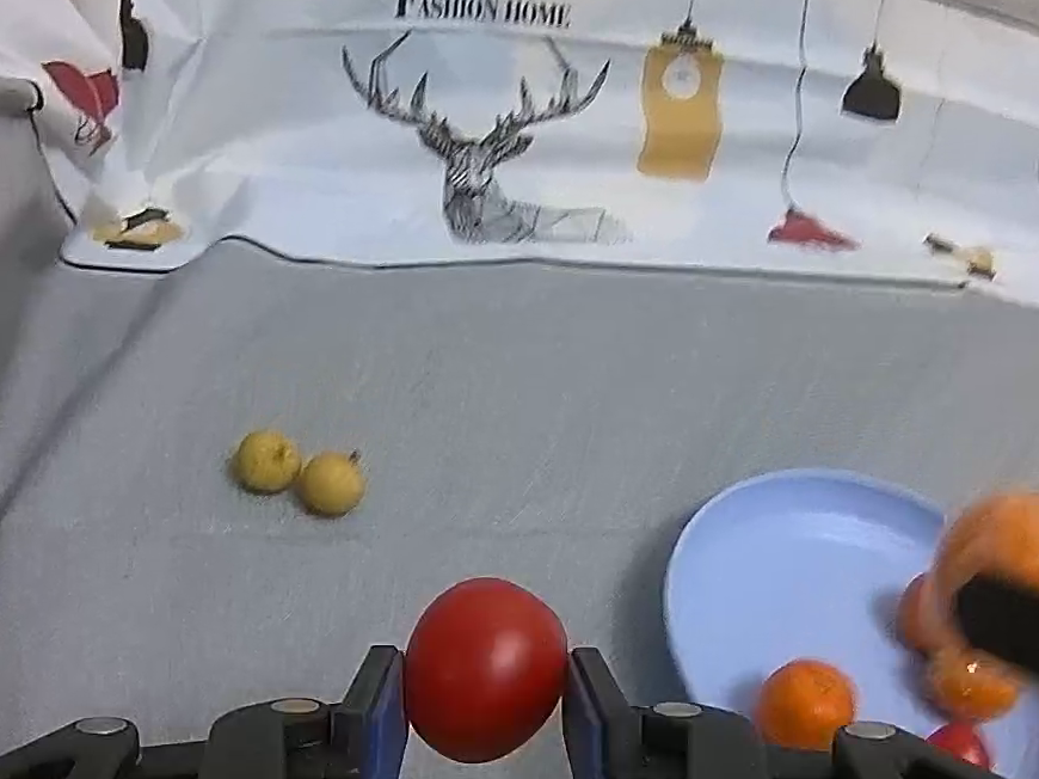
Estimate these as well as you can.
- How wide do my fingers need to spread to hold the red tomato @ (484,681) (centimetres)? Use a full sentence.
- A gripper closing on the red tomato @ (484,681) needs an opening of about 3cm.
- Give me the direct distance from the red tomato @ (484,681) to the light blue plate @ (795,563). In centimetres, please. Use a full sentence.
- The light blue plate @ (795,563) lies at a distance from the red tomato @ (484,681) of about 29cm.
